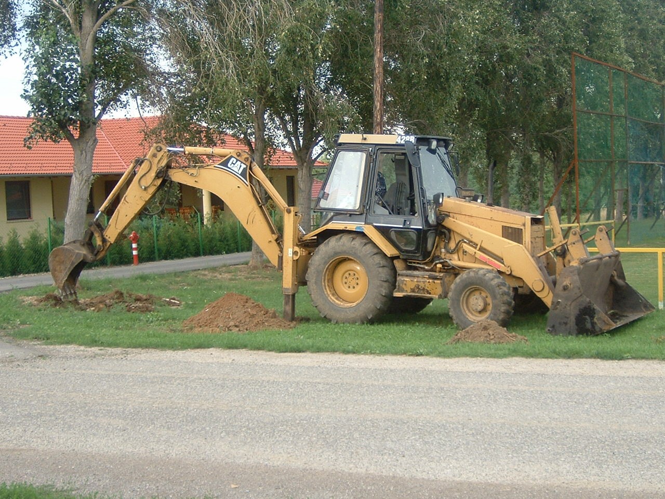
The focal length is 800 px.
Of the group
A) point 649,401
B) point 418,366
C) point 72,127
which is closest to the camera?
point 649,401

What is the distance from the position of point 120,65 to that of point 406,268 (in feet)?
31.1

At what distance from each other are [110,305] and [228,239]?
687 inches

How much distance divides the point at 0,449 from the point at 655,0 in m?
41.6

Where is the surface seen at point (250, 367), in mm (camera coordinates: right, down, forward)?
(-961, 1381, 9383)

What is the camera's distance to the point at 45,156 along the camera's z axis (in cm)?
3136

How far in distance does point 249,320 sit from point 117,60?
342 inches

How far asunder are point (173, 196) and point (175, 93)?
236cm

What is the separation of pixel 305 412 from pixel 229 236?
83.2ft

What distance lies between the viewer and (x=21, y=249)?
81.0 feet

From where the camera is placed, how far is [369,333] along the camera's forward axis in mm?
11781

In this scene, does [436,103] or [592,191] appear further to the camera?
[592,191]

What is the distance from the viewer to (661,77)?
127 ft

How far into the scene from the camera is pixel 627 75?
89.2ft

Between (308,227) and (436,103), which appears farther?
(308,227)

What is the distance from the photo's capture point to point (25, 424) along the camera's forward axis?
7.17 m

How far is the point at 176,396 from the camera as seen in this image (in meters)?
8.02

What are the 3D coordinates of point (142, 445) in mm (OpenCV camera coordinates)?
(-1542, 1593, 6492)

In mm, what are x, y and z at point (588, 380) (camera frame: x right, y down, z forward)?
(2661, 1364, 8312)

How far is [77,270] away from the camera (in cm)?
1477

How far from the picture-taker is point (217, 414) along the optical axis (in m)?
7.32

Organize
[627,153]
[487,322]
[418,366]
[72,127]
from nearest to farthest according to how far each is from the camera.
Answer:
[418,366] < [487,322] < [72,127] < [627,153]

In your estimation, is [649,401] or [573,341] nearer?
[649,401]
